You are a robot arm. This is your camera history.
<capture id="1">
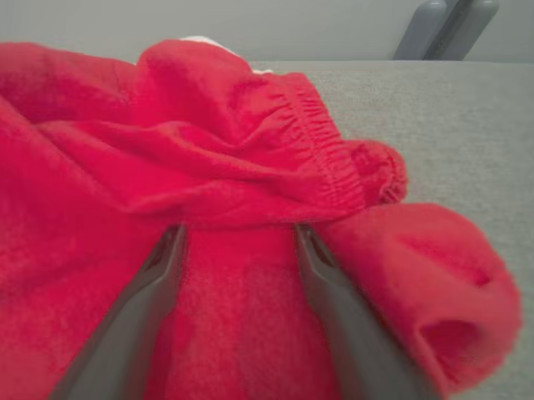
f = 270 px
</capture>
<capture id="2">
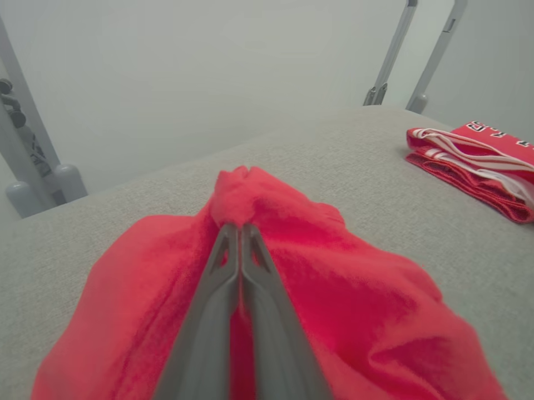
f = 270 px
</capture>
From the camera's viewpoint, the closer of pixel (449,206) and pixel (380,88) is pixel (449,206).
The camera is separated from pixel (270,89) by 66.1 cm.
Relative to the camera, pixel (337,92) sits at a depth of 84.1 cm.
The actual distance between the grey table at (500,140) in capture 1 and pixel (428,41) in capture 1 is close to 34.4 cm.
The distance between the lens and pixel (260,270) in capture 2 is 7.9 cm.
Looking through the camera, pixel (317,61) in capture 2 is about 70.6 cm away.
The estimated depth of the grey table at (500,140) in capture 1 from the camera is 17.6 cm.
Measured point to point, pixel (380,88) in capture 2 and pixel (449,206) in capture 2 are 78.9 cm apart.
